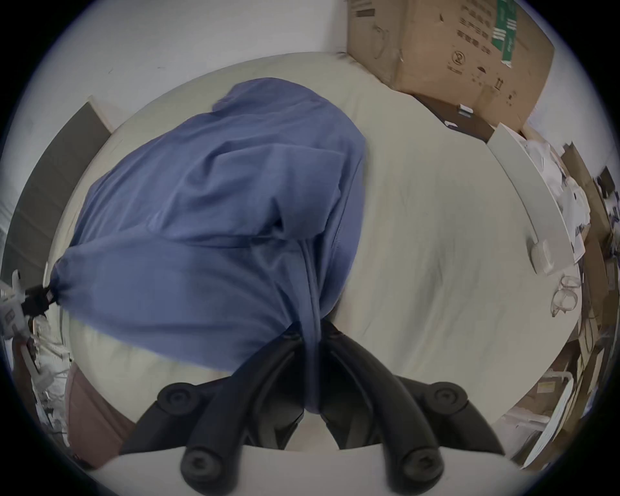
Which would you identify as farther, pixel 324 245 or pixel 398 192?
pixel 398 192

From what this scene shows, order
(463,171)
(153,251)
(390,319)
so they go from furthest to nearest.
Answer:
(463,171) > (153,251) > (390,319)

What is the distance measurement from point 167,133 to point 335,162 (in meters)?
0.308

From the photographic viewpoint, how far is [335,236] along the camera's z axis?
142 mm

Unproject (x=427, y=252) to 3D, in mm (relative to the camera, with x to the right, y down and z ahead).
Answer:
(102, 3, 137)

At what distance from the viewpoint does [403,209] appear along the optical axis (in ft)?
0.505

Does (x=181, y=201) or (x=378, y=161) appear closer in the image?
(x=181, y=201)

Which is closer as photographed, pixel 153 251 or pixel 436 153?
pixel 153 251

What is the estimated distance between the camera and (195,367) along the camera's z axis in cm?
11.8

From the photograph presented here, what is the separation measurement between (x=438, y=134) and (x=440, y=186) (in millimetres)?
135

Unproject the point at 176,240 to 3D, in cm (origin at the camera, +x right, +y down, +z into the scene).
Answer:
(-13.0, -0.8, 14.9)

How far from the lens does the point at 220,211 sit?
0.152 meters

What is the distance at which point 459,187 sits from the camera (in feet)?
0.541

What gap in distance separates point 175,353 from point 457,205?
1.050 ft

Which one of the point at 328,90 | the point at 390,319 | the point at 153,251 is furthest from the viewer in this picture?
the point at 328,90

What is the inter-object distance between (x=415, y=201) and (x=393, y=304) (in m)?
0.103

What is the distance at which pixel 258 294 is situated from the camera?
0.133 metres

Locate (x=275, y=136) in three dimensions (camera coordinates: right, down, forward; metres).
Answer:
(-0.041, -0.134, 0.191)

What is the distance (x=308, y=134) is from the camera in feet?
0.622

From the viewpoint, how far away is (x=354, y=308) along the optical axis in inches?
4.90

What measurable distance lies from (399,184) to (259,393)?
196 mm

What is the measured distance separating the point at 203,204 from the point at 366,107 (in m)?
0.282

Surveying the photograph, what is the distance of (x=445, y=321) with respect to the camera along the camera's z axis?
114 millimetres
